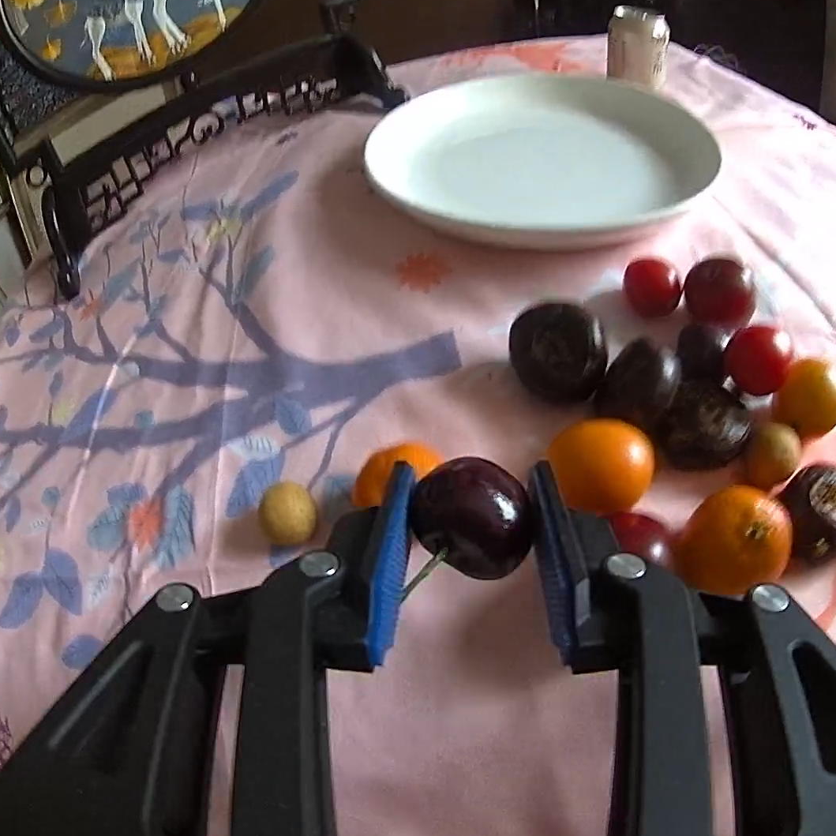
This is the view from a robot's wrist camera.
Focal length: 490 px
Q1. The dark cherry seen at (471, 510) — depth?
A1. 10.4cm

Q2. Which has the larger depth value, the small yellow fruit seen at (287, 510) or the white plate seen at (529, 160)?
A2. The white plate

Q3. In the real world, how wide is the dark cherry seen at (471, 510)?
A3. 3.0cm

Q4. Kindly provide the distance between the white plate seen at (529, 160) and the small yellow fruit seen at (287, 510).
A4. 29.4cm

